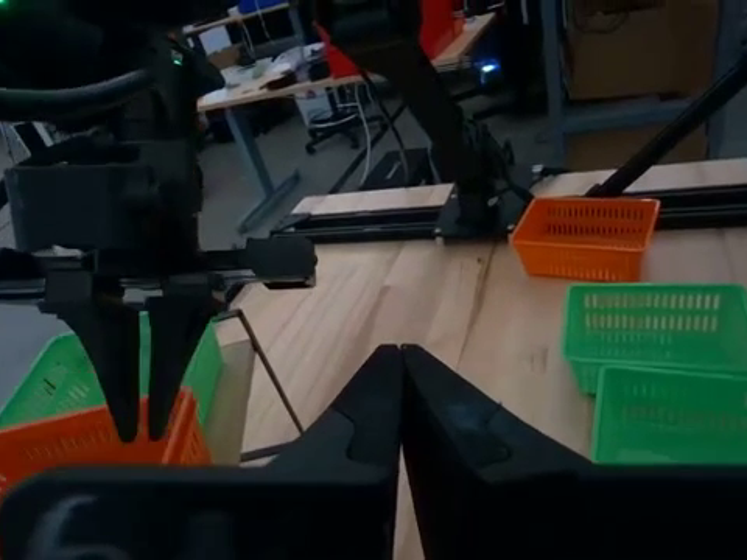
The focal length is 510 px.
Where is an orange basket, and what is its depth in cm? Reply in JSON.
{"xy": [601, 234], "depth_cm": 65.8}
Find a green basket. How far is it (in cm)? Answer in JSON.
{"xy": [677, 327], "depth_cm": 50.9}
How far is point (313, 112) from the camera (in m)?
4.05
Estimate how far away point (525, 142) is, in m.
2.95
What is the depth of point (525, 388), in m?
0.51
